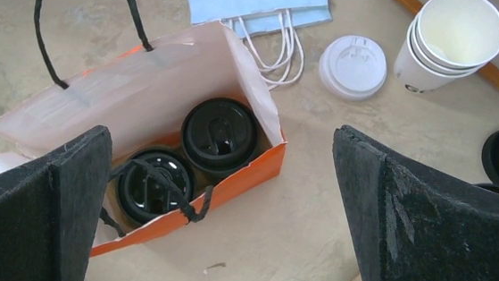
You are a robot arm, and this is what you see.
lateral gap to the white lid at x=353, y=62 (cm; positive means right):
17.6
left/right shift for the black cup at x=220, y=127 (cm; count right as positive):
-0.5
